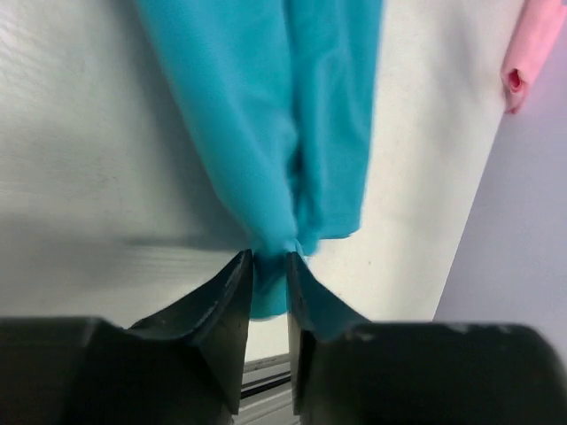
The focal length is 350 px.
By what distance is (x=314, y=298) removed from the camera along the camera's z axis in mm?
91

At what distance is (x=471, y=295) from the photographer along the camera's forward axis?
711 mm

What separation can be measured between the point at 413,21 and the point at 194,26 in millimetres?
258

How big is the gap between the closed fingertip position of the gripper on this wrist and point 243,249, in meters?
0.081

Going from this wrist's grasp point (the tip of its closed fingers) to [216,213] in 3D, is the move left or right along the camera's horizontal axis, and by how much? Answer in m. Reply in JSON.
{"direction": "left", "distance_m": 0.033}

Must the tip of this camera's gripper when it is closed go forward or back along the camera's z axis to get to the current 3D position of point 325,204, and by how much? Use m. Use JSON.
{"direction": "forward", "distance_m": 0.088}

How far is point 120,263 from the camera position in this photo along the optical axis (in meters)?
0.167

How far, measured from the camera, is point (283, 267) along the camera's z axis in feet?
0.519

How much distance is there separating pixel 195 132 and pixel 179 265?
0.261ft

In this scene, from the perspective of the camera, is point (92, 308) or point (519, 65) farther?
point (519, 65)

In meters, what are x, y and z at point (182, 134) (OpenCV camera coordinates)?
(-0.049, -0.041, 0.174)

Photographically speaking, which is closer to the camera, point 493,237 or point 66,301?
point 66,301

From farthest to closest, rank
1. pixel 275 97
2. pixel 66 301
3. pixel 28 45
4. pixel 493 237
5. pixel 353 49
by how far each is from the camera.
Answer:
1. pixel 493 237
2. pixel 353 49
3. pixel 275 97
4. pixel 66 301
5. pixel 28 45

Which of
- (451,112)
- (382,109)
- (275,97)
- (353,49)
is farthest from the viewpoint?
(451,112)

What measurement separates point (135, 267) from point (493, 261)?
726 mm

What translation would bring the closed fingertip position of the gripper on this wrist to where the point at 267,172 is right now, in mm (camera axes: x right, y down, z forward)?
(-2, -37, 8)

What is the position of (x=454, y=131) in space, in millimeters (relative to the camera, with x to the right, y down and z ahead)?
(237, -117, 475)

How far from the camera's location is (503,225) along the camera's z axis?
27.39 inches

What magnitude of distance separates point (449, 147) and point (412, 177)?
0.387 feet

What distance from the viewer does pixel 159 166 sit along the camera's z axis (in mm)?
169

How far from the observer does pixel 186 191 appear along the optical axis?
0.184 metres

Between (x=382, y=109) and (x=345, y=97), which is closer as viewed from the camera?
(x=345, y=97)

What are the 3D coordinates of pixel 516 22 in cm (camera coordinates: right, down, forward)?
(38.8, -32.0, 56.8)

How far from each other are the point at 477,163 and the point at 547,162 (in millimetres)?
180

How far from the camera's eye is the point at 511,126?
0.714 m

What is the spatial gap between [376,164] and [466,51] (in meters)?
0.235

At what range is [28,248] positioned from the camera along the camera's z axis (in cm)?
13.7
